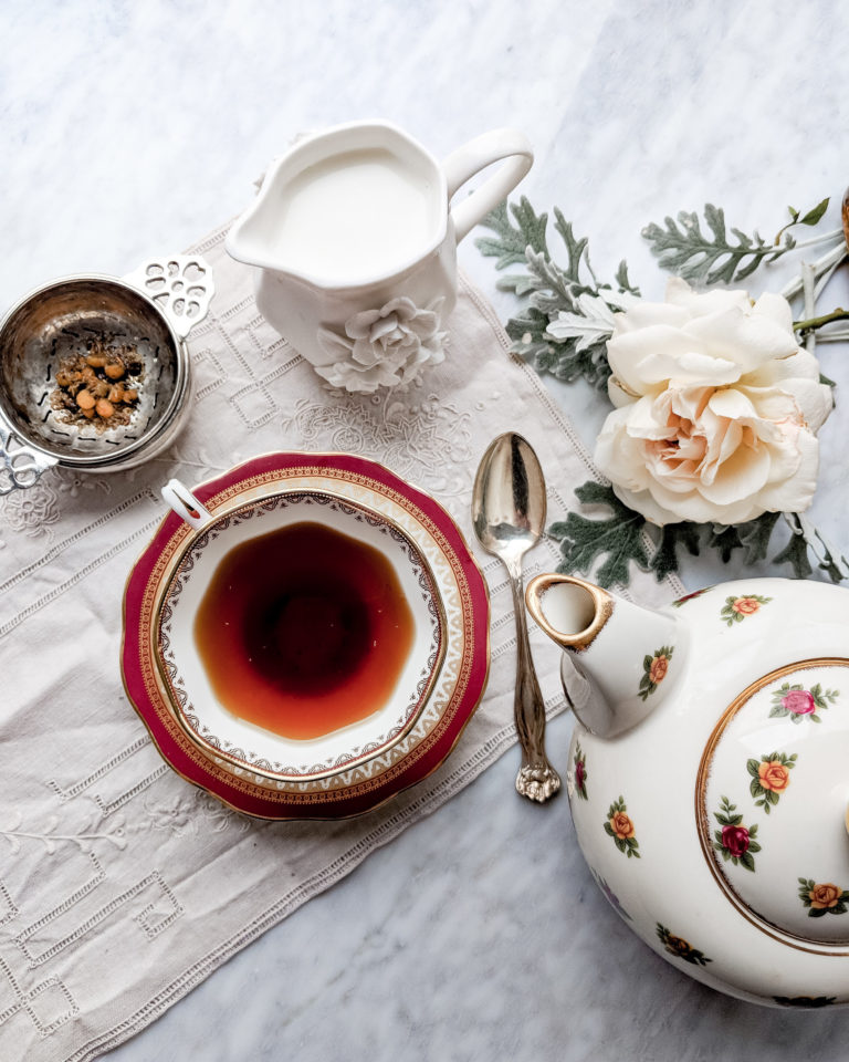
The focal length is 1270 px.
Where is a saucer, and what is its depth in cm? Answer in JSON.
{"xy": [423, 719], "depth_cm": 47.8}
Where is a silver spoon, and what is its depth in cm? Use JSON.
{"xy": [512, 541], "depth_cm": 50.0}
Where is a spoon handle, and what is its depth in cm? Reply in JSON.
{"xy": [530, 712], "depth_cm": 49.4}
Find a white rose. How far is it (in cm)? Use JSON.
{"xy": [711, 409], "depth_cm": 44.7}
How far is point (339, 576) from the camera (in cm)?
48.9
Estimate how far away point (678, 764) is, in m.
0.394
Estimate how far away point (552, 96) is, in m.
0.526
